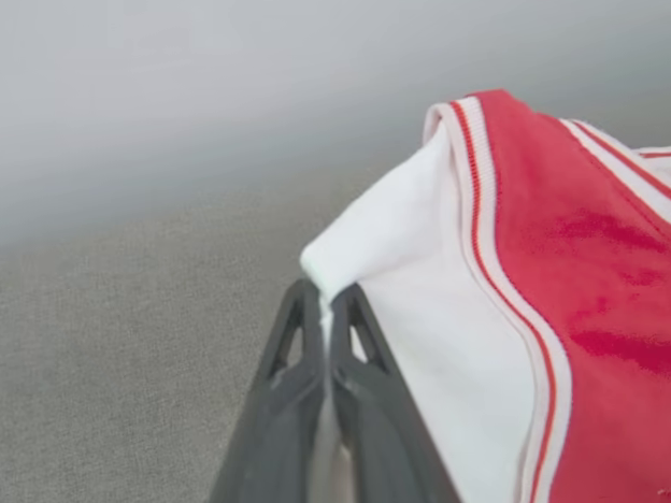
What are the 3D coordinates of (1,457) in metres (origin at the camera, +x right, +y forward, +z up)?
(-0.208, 0.330, -0.128)

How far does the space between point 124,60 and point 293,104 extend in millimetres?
168

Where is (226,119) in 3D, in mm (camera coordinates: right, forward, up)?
(-111, 530, 134)

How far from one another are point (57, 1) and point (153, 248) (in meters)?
0.199

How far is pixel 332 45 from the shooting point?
0.478m

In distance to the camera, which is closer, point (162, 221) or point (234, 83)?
point (162, 221)

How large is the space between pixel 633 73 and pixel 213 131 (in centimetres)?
51.2

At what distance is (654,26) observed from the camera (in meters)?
0.569

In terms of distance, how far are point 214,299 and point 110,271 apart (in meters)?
0.083

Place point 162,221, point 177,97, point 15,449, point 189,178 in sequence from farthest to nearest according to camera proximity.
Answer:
point 189,178 > point 177,97 > point 162,221 > point 15,449

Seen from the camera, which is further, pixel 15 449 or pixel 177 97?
pixel 177 97

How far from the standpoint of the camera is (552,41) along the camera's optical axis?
0.549 m

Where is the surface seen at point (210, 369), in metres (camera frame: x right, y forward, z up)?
(-0.082, 0.353, -0.077)

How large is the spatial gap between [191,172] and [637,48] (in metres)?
0.529

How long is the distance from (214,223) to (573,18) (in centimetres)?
42.0

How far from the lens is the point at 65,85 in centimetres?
44.5

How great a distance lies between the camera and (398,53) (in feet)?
1.668

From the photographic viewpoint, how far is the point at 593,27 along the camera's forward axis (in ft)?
1.791

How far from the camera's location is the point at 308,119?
0.558m

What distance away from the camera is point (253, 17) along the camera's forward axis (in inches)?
17.02

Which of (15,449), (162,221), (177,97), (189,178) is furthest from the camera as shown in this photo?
(189,178)

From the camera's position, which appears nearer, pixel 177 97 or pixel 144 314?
pixel 144 314

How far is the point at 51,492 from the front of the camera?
0.320 metres
